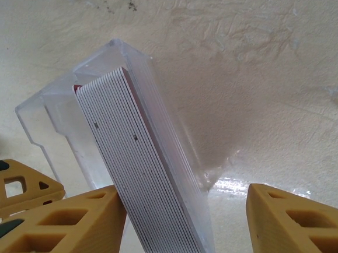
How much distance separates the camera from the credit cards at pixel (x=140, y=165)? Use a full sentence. The z-distance from the camera to the credit cards at pixel (x=140, y=165) is 78 mm.
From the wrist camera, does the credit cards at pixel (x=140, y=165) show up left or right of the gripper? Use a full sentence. In the photo, the credit cards at pixel (x=140, y=165) is found to the left of the gripper.
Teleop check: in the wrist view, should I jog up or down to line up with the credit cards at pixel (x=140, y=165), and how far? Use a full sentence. On the wrist cam picture, the credit cards at pixel (x=140, y=165) is away from where the fingers aim, vertically, by 21 mm up.
